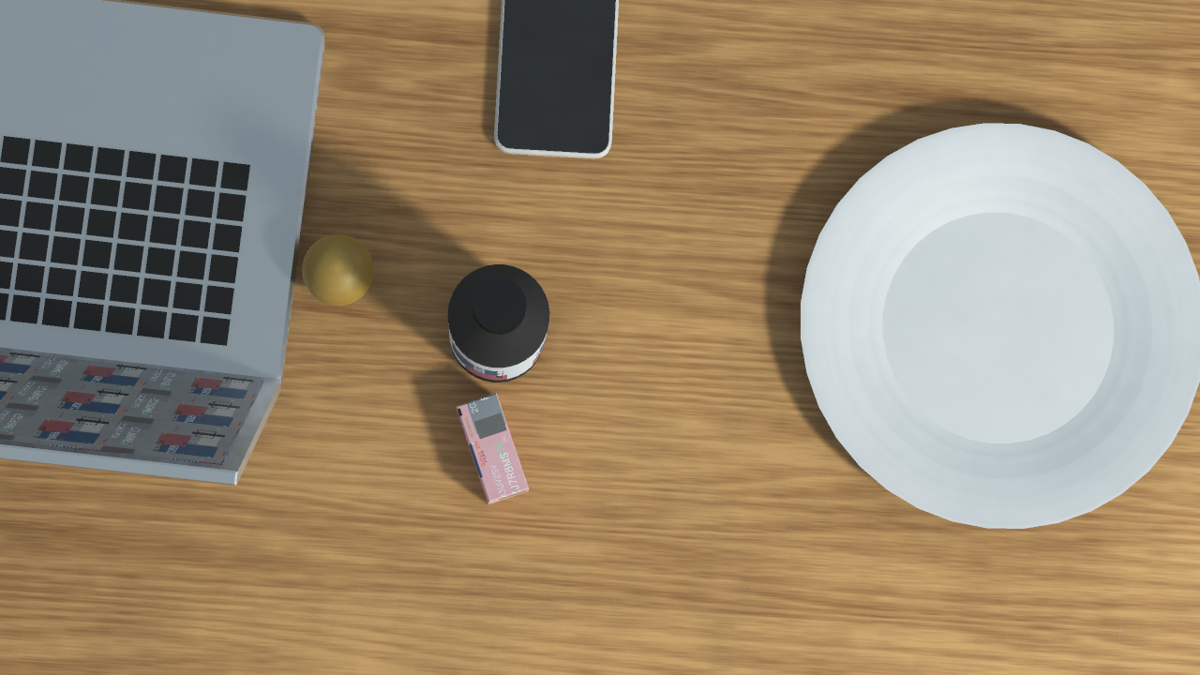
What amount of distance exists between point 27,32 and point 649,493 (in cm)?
47.0

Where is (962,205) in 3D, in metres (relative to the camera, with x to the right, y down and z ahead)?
(0.223, -0.081, 1.579)

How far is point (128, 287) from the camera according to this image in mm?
1541

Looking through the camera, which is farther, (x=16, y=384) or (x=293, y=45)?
(x=293, y=45)

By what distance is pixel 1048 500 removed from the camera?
5.082 feet

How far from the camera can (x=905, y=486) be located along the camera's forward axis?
5.064 ft

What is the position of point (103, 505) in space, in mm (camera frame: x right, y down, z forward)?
(-298, 101, 1537)

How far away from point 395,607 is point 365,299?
18.7cm

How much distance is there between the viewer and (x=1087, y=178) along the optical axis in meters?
1.57

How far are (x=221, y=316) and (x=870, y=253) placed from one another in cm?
39.6

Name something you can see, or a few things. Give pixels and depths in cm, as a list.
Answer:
- ball [337,270]: 151.8 cm
- plate [1002,325]: 157.3 cm

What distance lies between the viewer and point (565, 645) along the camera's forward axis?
154.0 centimetres

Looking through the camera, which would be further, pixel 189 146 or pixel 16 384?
pixel 189 146

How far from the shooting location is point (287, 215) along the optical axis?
1.55 m

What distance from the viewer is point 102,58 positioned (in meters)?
1.56

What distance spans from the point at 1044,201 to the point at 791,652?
31.8 cm

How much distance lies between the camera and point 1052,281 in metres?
1.58
